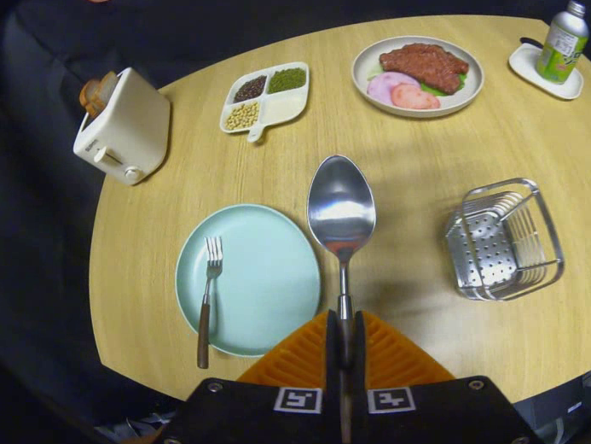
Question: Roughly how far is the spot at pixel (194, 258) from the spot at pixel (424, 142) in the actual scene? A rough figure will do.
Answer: 14 in

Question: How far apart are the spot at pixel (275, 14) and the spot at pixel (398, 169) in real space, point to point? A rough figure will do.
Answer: 21 in

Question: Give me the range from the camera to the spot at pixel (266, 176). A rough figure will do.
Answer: 16 in

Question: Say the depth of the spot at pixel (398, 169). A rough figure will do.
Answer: 13 in

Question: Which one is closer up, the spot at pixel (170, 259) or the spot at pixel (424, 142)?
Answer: the spot at pixel (424, 142)

